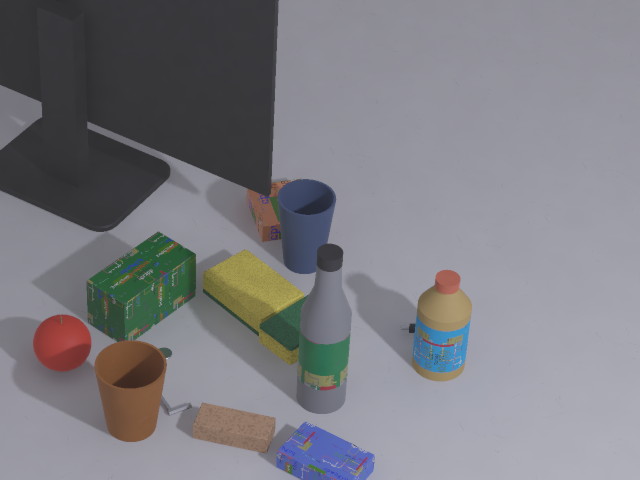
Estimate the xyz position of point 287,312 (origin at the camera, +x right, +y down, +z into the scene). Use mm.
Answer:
(-40, 90, 2604)

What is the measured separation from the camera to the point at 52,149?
9.145 feet

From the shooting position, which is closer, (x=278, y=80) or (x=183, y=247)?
(x=183, y=247)

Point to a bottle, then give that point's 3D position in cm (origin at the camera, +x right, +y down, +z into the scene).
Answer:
(324,337), at (0.5, 11.3, 243.3)

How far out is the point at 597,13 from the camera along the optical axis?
10.488ft

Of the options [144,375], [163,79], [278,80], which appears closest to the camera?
[144,375]

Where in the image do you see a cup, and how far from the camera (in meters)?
[304,222], 2.637 meters

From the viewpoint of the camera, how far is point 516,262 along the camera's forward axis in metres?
2.744

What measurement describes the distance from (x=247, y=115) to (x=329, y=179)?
291mm

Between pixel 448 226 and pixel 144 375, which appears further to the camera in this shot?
pixel 448 226

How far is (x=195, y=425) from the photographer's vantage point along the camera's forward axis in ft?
8.066

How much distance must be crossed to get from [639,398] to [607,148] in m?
0.498

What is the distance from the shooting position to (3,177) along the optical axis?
281.3cm

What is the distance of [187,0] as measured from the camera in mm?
2541

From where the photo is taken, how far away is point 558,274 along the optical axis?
107.46 inches

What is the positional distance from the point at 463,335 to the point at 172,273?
369mm

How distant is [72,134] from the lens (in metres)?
2.749

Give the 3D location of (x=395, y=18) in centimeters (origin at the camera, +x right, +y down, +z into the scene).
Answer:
(11.4, -33.4, 316.1)

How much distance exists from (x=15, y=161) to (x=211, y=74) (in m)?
0.388
